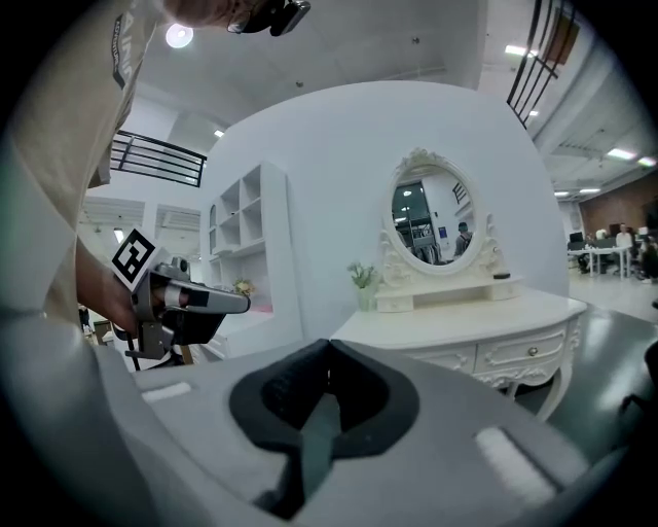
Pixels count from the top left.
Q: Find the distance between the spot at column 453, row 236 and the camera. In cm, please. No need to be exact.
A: Roughly 73 centimeters.
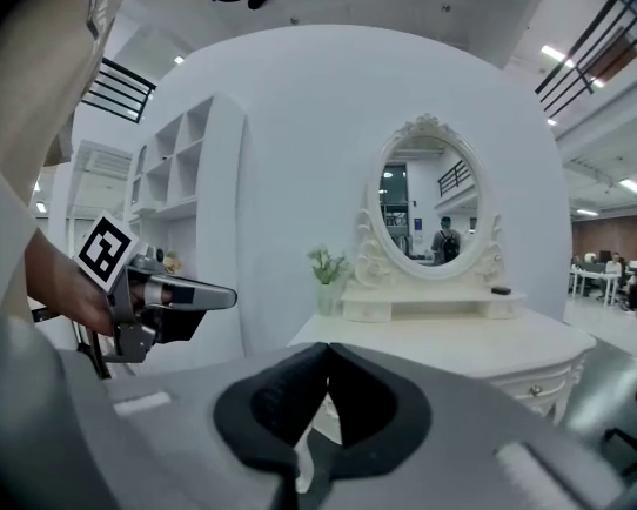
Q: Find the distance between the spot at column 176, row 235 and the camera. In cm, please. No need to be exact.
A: Roughly 111 centimeters.
